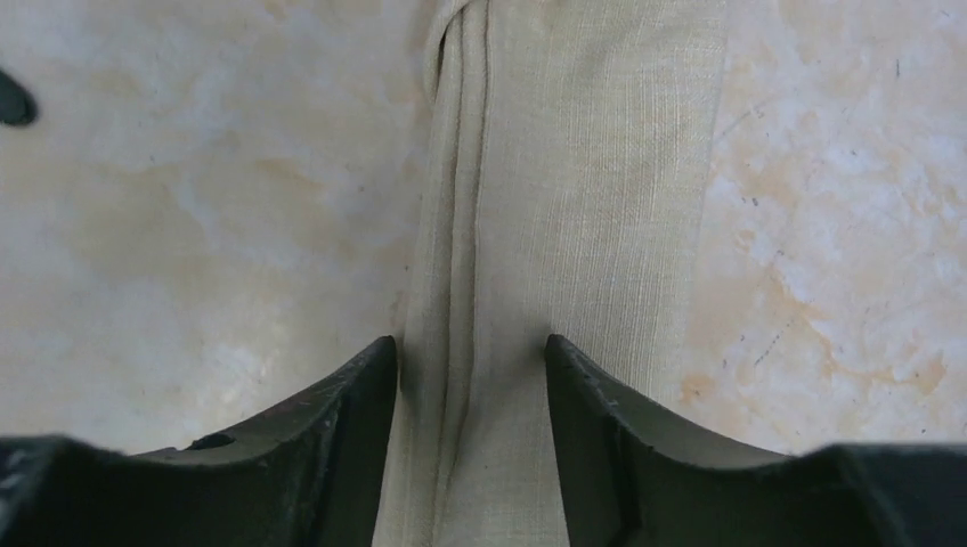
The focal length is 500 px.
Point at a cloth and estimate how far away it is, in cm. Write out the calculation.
Location: (573, 82)
Edge pixels: (414, 259), (688, 288)
Apparent size = √((688 - 414)² + (288 - 259)²) = 276 px
Physical size ≈ 8.6 cm
Distance = focal length × physical size / apparent size = 500 × 8.6 / 276 = 15.6 cm
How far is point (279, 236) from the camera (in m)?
0.143
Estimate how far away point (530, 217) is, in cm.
14.5
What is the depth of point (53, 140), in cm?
12.9
